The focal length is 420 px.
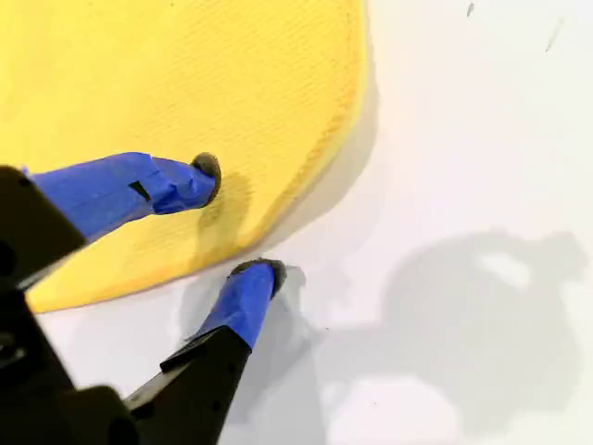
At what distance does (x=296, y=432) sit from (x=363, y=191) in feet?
0.280

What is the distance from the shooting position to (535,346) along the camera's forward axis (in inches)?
4.64

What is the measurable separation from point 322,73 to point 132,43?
8.9cm

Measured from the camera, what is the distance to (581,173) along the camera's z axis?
0.380 feet

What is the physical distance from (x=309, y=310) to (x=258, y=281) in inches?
1.17

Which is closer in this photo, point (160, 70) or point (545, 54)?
point (545, 54)

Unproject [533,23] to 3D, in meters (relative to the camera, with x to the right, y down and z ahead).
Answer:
(0.068, -0.058, 0.122)

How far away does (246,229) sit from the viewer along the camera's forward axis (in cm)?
14.9

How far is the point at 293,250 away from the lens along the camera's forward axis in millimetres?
148

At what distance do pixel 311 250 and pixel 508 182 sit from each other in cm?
6.5

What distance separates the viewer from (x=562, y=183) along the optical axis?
4.62 inches

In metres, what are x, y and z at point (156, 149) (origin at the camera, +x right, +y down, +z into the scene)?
(-0.057, -0.029, 0.167)

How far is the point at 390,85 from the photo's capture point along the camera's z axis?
0.137 metres

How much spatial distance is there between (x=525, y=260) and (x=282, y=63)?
10.1 cm

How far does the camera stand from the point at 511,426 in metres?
0.119

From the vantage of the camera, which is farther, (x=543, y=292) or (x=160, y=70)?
(x=160, y=70)

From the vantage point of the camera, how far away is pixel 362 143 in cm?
14.0

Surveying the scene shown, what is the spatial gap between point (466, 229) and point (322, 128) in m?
0.056

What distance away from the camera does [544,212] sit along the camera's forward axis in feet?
0.389

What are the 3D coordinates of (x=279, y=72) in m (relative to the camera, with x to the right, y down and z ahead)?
(-0.007, -0.053, 0.148)
